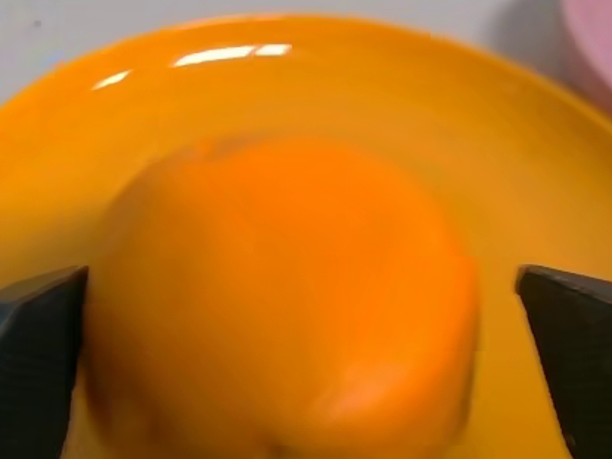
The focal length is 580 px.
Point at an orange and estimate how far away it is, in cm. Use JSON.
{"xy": [280, 298], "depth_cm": 7.6}
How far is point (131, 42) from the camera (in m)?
0.194
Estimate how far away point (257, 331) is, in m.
0.074
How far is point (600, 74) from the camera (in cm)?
18.5
